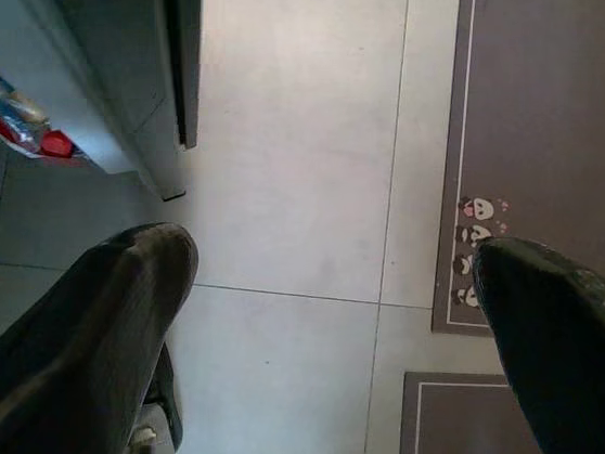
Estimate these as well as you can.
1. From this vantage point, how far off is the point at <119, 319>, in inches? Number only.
2.6
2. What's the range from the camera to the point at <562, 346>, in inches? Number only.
2.8
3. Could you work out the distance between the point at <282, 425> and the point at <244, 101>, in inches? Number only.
20.7
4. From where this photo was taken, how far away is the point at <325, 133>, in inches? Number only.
29.6
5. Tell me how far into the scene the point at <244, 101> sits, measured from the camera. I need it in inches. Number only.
28.5
